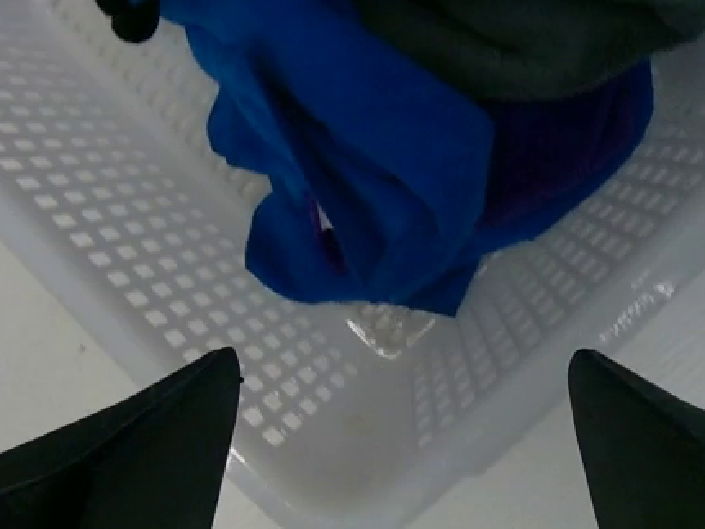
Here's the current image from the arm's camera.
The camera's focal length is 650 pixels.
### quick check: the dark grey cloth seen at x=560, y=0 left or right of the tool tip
That's right.

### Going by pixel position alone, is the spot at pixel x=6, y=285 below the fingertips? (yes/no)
No.

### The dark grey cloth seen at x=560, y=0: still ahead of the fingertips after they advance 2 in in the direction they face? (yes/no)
Yes.

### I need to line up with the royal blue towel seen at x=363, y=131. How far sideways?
Should be 0.013 m to the left.

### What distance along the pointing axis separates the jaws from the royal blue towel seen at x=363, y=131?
I'd say 0.087 m.

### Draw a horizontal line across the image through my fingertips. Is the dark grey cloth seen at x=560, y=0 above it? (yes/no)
Yes.

